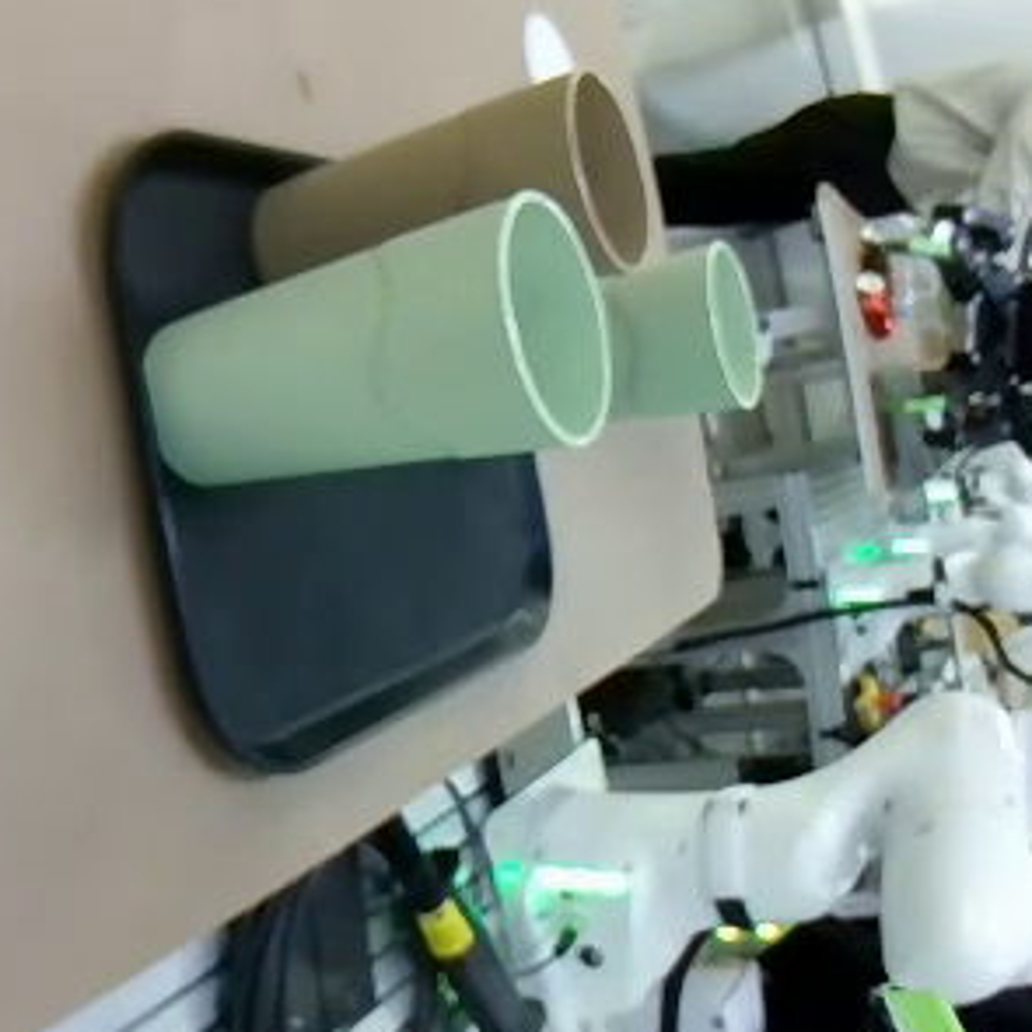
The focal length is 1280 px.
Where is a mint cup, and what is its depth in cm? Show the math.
Position in the image: (687, 327)
Opposite edges: (678, 255), (689, 412)
Apparent size = sqrt((689 - 678)^2 + (412 - 255)^2) = 157 px
True size: about 7.9 cm
Distance = focal length * true size / apparent size = 1280 * 7.9 / 157 = 64.4 cm
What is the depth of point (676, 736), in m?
2.843
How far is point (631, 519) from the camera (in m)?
0.923
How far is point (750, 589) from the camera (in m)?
2.663
